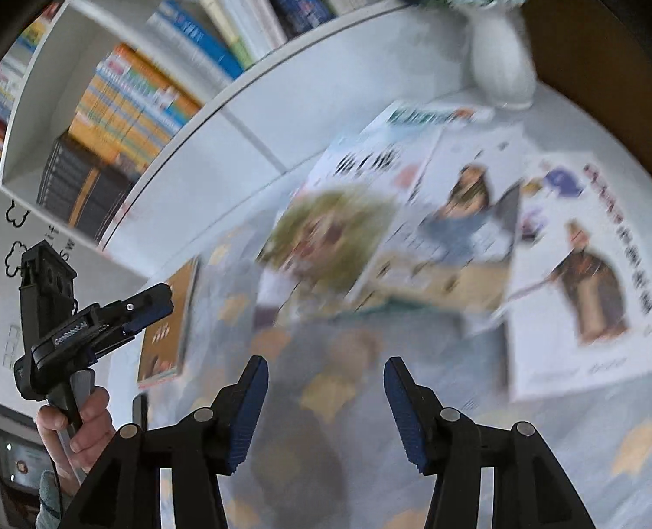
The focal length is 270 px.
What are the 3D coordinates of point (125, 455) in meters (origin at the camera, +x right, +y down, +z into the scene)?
(-0.057, 0.052, 0.044)

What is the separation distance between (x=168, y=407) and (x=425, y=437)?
16.30 inches

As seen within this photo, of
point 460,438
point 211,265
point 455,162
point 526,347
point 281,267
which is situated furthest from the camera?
point 211,265

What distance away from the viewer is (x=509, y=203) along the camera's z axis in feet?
0.574

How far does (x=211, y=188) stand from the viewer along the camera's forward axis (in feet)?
1.504

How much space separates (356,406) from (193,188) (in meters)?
0.457

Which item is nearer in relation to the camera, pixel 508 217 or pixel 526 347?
pixel 526 347

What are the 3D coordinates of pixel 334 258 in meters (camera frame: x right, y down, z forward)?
(0.007, -0.006, 0.249)

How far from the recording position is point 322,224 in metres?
0.282

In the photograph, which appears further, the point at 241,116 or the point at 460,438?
the point at 241,116

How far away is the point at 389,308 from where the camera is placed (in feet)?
0.725

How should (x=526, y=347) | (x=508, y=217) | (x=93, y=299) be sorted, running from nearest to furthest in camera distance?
(x=526, y=347)
(x=508, y=217)
(x=93, y=299)

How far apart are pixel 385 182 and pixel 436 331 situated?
153 millimetres

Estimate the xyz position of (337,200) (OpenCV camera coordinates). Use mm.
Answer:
(13, -71, 288)

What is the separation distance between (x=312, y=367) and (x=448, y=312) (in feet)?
0.430

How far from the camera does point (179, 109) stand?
1.184 ft

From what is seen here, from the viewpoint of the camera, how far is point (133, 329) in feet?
0.724

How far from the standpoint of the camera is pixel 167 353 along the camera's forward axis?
1.193 ft

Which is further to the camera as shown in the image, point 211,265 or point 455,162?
point 211,265

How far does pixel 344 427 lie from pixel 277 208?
0.319 m

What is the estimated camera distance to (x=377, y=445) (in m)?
0.169

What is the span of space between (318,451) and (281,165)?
1.414 feet

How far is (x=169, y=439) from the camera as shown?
2.29 inches
